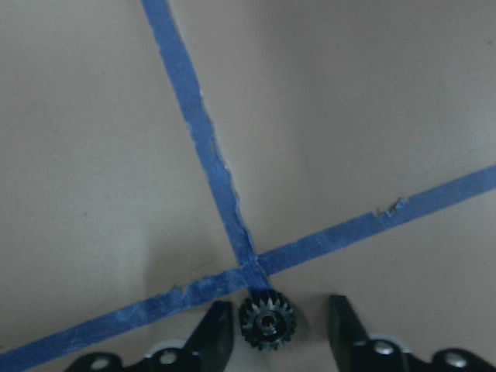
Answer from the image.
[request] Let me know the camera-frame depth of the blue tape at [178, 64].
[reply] 136 millimetres.
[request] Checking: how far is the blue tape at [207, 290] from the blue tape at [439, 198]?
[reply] 105 millimetres.
